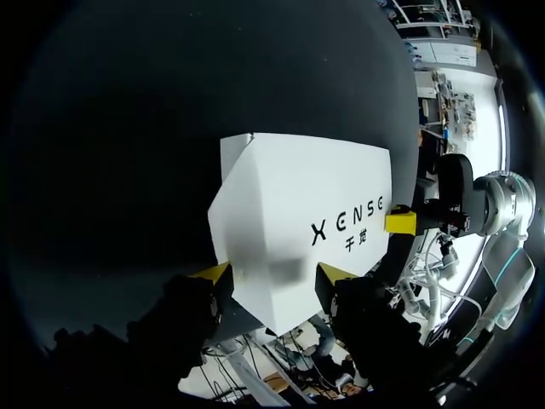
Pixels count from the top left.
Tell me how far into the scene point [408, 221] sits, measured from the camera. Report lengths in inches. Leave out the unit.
8.3
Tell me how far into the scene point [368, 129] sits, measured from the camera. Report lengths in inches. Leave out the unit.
8.7
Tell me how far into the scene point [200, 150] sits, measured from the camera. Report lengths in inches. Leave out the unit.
4.3
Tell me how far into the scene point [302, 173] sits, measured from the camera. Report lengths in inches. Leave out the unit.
4.3
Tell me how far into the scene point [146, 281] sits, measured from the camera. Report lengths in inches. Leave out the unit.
4.1
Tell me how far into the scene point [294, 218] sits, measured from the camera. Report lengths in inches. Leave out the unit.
4.3
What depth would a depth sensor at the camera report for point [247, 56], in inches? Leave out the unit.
4.2
